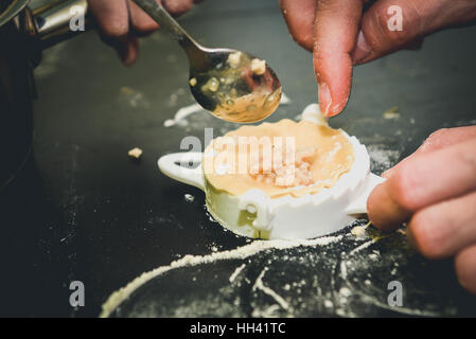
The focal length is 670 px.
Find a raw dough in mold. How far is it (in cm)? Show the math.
Pixel: (292, 201)
Opposite edges: (162, 172), (381, 178)
Size in pixels = √((381 - 162)² + (178 - 172)²) = 219 px
Physical size ≈ 11.0 cm
Distance = focal length · physical size / size in pixels = 670 · 11.0 / 219 = 33.7 cm
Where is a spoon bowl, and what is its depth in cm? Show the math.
Pixel: (235, 86)
Opposite edges: (190, 69), (279, 102)
Size in pixels = √((279 - 190)² + (102 - 69)²) = 95 px
Physical size ≈ 4.9 cm
Distance = focal length · physical size / size in pixels = 670 · 4.9 / 95 = 34.6 cm
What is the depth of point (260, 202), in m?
0.32
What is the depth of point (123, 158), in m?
0.42
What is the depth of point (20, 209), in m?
0.38
